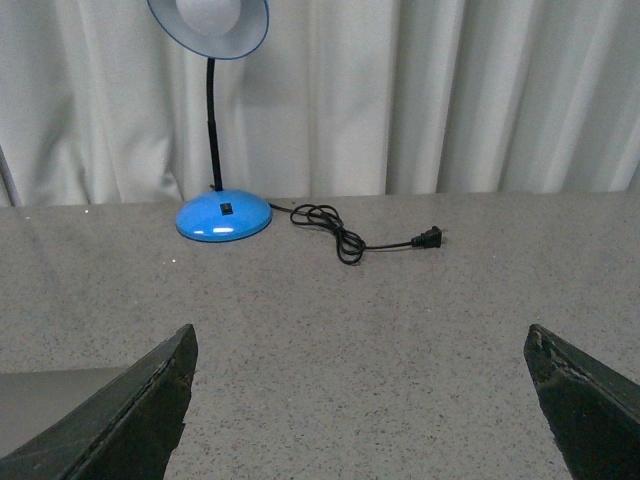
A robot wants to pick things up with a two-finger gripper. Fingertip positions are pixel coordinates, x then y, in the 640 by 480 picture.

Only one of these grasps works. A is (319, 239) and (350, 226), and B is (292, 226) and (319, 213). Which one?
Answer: A

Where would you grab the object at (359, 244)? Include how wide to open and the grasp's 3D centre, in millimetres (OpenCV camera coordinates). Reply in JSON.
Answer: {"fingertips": [[320, 242], [350, 229]], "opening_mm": 56, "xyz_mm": [22, -12, 550]}

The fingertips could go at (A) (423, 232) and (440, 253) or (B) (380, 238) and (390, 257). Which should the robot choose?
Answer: A

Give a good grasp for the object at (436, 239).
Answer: [[411, 236], [421, 255]]

